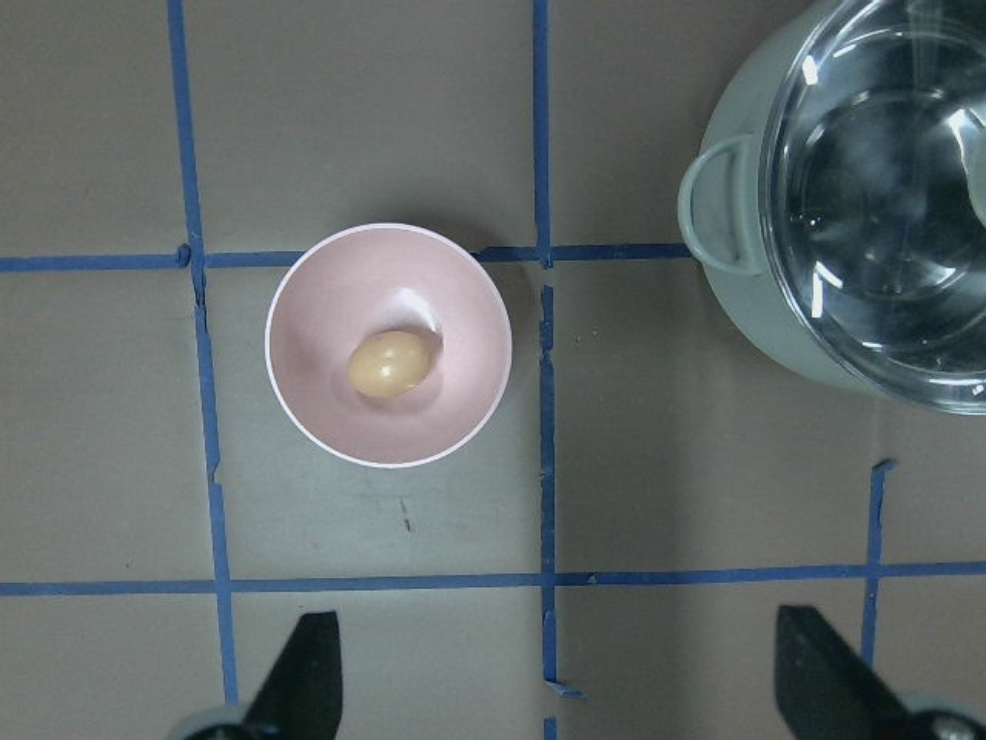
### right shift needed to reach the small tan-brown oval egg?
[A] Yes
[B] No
[B] No

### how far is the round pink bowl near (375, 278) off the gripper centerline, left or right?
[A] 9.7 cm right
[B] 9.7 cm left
[B] 9.7 cm left

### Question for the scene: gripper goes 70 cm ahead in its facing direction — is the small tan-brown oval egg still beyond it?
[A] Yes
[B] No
[B] No

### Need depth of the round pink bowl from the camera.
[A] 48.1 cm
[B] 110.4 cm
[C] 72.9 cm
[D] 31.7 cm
[A] 48.1 cm

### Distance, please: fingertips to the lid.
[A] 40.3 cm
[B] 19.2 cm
[A] 40.3 cm

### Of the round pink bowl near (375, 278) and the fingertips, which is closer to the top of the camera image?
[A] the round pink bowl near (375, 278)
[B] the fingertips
[A] the round pink bowl near (375, 278)

